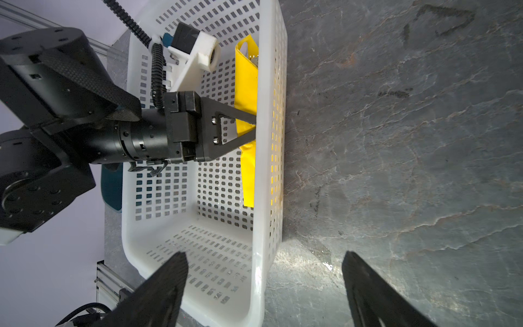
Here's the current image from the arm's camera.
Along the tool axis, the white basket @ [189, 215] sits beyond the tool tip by 7.7 inches.
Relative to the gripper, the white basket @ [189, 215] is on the left.
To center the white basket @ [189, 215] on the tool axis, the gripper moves 5.3 inches left and 6.0 inches down.
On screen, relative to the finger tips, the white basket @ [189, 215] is higher.
